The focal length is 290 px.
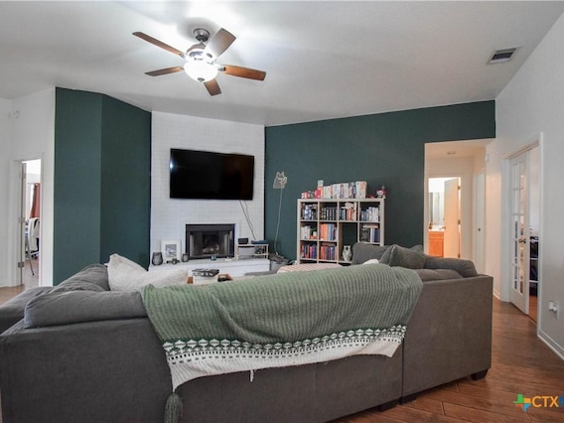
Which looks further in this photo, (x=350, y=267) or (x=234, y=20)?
(x=234, y=20)

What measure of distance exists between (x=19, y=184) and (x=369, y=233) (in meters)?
5.42

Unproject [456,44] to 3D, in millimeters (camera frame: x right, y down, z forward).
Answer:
(1607, -1541, 2702)

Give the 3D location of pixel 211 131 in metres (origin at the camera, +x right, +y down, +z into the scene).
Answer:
(-1.22, -1.38, 5.04)

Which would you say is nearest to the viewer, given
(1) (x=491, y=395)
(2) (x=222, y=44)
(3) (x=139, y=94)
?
(1) (x=491, y=395)

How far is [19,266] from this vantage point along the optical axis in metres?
4.50

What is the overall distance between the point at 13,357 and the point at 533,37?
4.17 m

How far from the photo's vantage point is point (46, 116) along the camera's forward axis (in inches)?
155

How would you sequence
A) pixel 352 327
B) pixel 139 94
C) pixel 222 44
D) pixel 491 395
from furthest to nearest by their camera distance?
pixel 139 94, pixel 222 44, pixel 491 395, pixel 352 327

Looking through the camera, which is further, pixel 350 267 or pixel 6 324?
pixel 6 324

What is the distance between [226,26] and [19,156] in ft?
12.8

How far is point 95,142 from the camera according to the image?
3.89 meters

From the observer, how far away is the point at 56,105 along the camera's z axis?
12.6 feet

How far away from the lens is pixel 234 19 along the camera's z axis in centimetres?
237

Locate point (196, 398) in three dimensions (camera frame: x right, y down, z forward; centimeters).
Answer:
(-39, 85, 133)

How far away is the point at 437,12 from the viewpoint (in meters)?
2.26

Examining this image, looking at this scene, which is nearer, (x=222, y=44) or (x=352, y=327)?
(x=352, y=327)

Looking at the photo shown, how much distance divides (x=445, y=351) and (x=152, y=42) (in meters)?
2.95

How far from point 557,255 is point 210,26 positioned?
3488 millimetres

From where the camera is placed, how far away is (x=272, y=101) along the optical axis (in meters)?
4.21

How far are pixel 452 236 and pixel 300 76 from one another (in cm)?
527

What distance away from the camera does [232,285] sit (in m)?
1.37

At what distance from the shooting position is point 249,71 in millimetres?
2628
